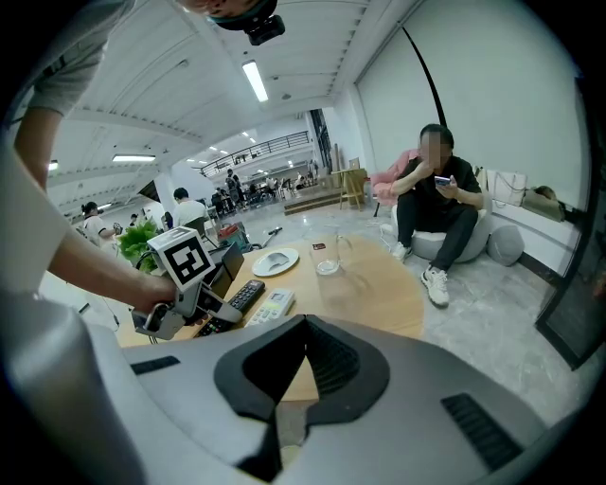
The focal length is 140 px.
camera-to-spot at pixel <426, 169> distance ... 0.6 m
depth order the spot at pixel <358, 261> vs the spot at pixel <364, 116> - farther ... the spot at pixel <364, 116>
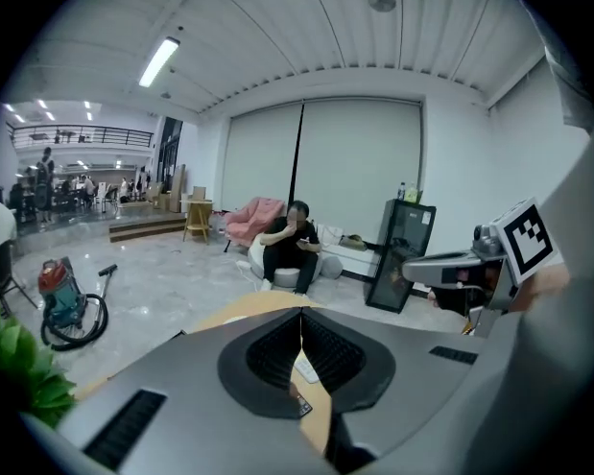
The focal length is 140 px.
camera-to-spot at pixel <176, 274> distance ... 1.3 m
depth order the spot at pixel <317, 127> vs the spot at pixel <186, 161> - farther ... the spot at pixel <186, 161>
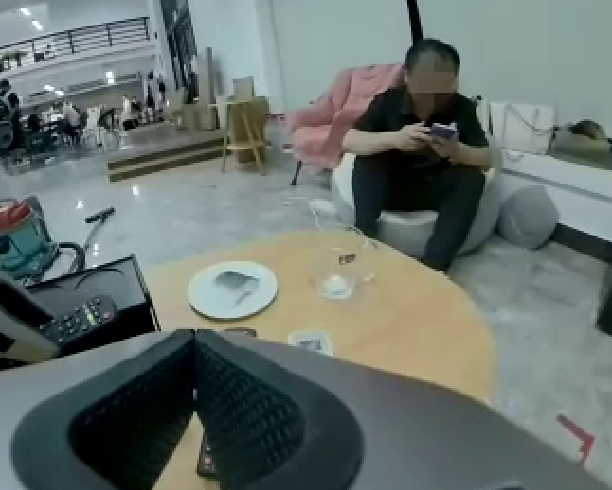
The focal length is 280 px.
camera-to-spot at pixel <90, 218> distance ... 1.8 m
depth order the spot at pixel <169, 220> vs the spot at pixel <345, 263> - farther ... the spot at pixel <169, 220>
